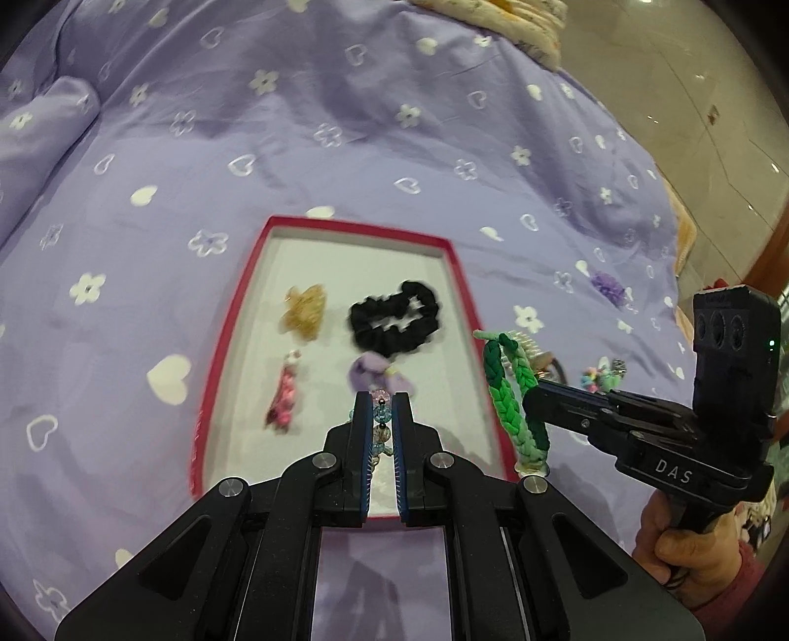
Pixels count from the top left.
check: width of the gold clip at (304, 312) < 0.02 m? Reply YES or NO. NO
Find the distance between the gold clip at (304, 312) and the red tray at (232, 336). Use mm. 62 mm
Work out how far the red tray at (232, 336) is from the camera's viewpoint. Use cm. 22.1 cm
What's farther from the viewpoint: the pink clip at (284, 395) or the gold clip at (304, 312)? The gold clip
